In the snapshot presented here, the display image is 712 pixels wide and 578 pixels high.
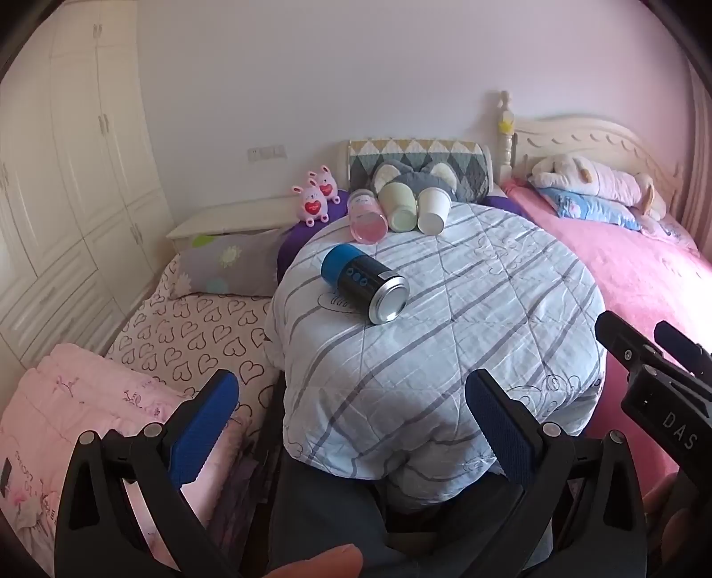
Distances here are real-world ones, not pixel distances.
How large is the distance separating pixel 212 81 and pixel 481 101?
1.52 metres

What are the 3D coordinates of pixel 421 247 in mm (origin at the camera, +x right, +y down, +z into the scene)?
(126, -80, 473)

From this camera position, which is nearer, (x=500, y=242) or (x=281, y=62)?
(x=500, y=242)

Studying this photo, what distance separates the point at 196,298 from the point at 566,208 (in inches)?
68.79

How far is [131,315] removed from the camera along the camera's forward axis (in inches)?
56.29

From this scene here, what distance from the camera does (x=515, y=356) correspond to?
0.27m

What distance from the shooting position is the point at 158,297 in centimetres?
118.6

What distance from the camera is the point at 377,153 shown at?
1.17 metres

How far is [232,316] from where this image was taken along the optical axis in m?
1.04

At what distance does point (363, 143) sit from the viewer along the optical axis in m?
1.21

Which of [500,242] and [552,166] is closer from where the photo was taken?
[500,242]

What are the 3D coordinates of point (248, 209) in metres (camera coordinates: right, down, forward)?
(-0.617, -0.504, 1.527)

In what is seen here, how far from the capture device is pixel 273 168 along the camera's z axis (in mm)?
1472

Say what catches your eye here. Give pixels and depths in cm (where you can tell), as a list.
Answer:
- blue-and-black metal cup (366, 285): 31.7 cm
- pink clear cup (367, 216)
- striped quilt (467, 320): 32.3 cm
- white paper cup (434, 210): 48.8 cm
- heart-print bed (196, 329): 99.4 cm
- pale green cup (397, 206): 49.7 cm

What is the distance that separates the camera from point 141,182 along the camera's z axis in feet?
4.61

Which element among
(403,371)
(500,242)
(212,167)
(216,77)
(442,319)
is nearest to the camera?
(403,371)

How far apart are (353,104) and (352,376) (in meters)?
1.38

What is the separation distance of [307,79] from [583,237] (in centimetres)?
147.8
